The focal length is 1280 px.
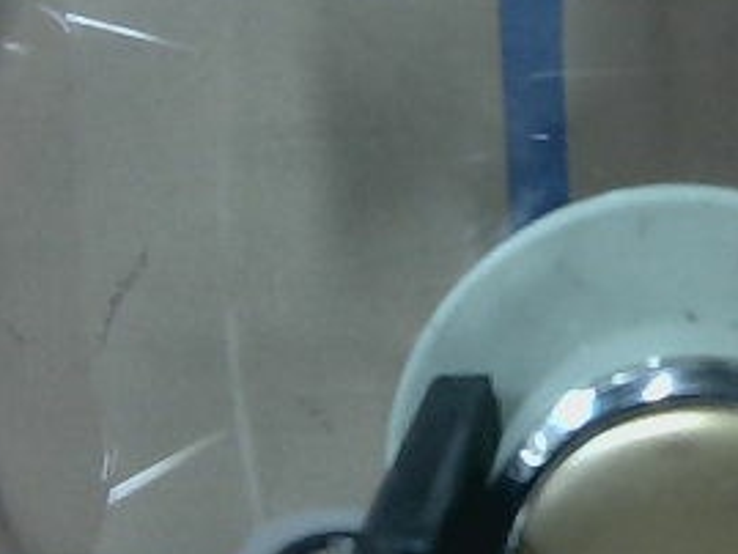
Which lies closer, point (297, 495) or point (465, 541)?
point (465, 541)

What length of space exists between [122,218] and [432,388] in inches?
3.35

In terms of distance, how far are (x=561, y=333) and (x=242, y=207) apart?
3.36 inches

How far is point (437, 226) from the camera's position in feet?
0.70

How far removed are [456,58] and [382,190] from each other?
2.5 centimetres

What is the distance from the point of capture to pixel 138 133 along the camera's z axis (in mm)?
216

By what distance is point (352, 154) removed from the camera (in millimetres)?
212

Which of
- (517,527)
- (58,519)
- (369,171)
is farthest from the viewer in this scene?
(58,519)

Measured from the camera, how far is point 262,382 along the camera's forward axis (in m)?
0.22

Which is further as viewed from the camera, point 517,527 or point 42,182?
point 42,182

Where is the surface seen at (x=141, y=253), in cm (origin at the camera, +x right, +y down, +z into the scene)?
(-3.7, -0.4, 22.0)

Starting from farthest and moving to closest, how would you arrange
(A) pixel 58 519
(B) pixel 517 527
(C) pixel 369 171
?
(A) pixel 58 519
(C) pixel 369 171
(B) pixel 517 527

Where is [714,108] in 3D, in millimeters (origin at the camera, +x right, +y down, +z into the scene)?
(56, -27, 202)

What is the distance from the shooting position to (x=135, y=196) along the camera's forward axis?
0.22 meters

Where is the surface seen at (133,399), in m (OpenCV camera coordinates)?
(-0.038, 0.020, 0.226)

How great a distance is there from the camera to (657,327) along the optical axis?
139mm

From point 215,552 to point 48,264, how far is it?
0.06 meters

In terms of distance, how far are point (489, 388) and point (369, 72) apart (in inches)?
2.95

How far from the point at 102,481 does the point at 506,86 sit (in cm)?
9.5

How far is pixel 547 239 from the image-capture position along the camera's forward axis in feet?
0.49

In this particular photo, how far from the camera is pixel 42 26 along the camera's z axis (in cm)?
21.1

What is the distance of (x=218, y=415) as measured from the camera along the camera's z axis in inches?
8.86
